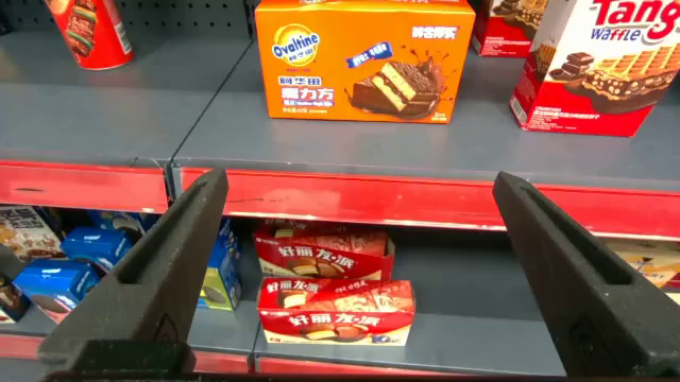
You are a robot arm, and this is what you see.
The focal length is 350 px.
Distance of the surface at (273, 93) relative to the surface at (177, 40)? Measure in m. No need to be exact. Going straight from the surface at (177, 40) to the surface at (273, 93) covers 0.28m.
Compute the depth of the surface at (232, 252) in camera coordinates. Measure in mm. The surface at (232, 252) lies at roughly 634mm from the camera.
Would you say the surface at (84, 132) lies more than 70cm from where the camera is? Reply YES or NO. NO
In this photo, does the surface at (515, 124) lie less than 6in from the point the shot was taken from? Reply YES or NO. NO
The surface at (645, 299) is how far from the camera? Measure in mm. The distance from the camera to the surface at (645, 299) is 72mm.
